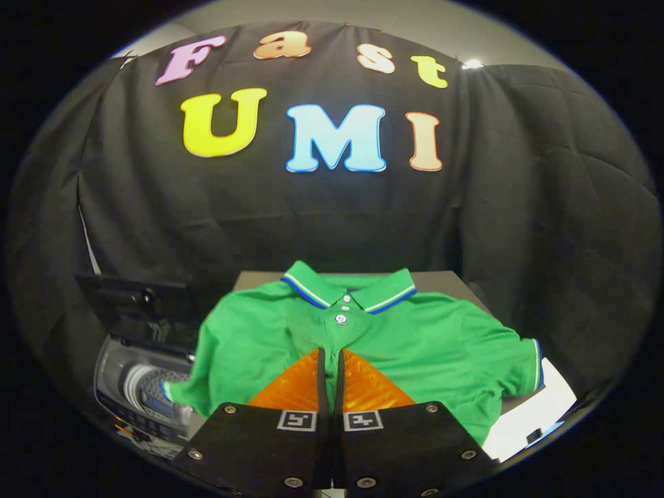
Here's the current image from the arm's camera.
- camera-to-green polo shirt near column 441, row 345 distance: 21.0 centimeters
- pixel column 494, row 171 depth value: 71.6 centimeters
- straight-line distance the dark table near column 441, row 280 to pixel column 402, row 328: 20.5 centimeters
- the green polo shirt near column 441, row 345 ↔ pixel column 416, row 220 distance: 77.2 centimeters
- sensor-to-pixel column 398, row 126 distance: 72.2 centimeters
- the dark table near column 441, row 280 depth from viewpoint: 39.4 centimeters
